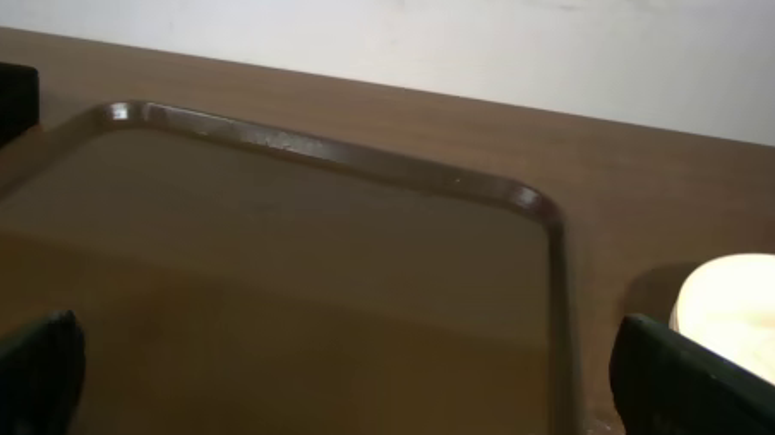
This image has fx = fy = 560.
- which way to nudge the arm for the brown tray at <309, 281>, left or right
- left
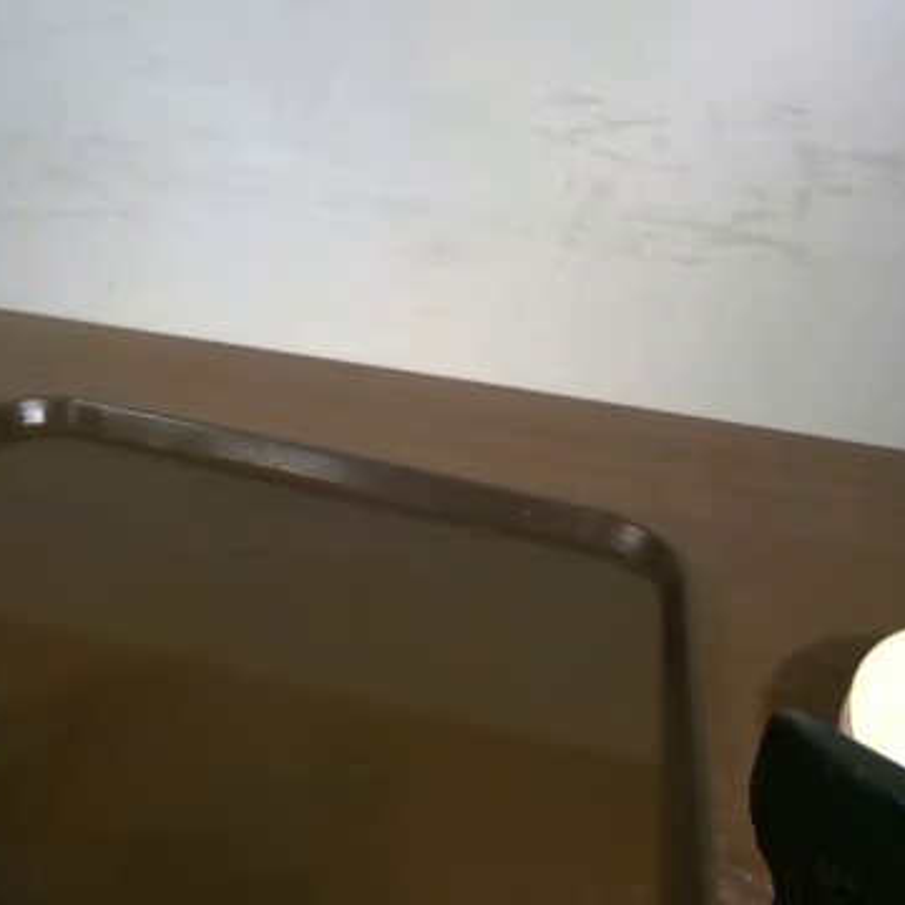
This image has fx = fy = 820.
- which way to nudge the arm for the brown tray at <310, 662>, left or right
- left
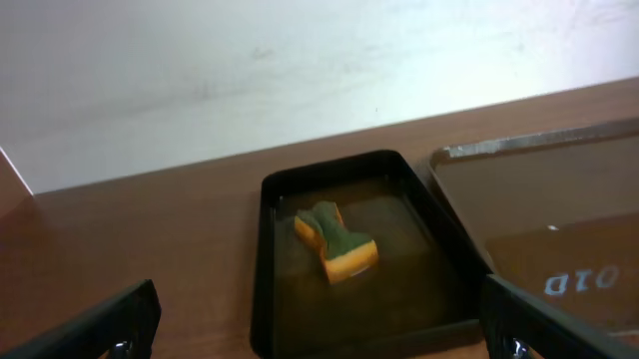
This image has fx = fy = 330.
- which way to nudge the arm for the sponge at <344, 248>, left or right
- right
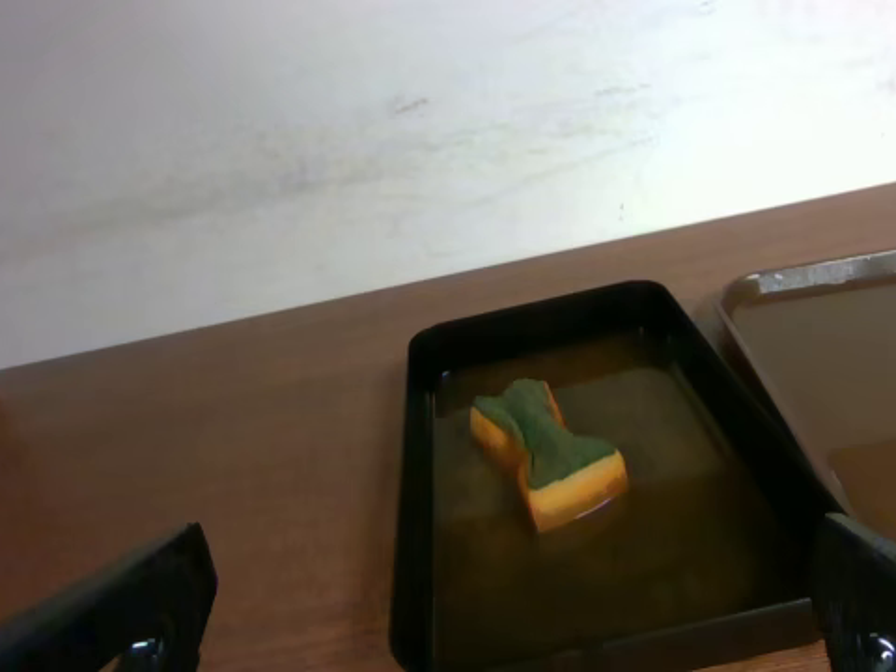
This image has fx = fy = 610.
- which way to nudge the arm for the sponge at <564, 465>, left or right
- right
